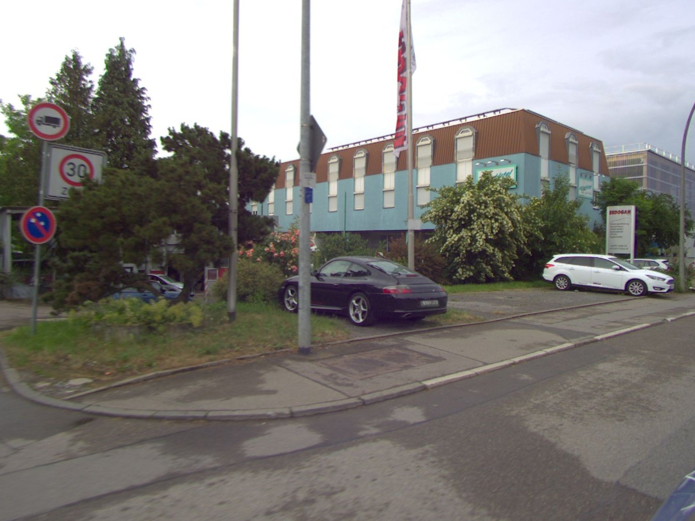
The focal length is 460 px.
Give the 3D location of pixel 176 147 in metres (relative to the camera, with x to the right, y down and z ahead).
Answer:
(-3.30, -2.10, 8.68)

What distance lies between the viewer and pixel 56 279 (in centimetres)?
821

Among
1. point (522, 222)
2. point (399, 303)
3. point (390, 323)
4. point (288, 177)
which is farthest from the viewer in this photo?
point (288, 177)

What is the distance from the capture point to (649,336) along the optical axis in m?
8.91

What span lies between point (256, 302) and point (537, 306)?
7.12 m

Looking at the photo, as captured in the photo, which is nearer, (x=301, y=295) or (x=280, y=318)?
(x=280, y=318)

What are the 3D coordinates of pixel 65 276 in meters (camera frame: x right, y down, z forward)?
(-5.13, 0.28, 8.16)

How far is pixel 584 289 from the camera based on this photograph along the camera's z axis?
749 inches

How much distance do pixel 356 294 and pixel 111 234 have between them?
438 cm

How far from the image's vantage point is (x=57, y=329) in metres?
6.71

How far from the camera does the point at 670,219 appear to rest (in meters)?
34.7

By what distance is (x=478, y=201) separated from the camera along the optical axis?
20.7 meters

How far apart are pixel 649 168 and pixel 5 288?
53.8m

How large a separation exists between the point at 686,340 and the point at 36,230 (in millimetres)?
11306

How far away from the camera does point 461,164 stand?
112 ft

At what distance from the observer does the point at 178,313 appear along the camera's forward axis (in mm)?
6645

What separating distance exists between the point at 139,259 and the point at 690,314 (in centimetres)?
1344

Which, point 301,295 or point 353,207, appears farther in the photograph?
point 353,207

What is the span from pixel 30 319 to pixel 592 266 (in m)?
18.5

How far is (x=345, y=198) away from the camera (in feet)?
143

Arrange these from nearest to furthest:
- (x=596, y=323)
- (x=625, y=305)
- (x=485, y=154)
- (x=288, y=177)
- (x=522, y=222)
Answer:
1. (x=596, y=323)
2. (x=625, y=305)
3. (x=522, y=222)
4. (x=485, y=154)
5. (x=288, y=177)

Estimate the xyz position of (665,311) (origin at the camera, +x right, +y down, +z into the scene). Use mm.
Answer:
(8560, 1313, 12707)

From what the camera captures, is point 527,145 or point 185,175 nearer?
point 185,175
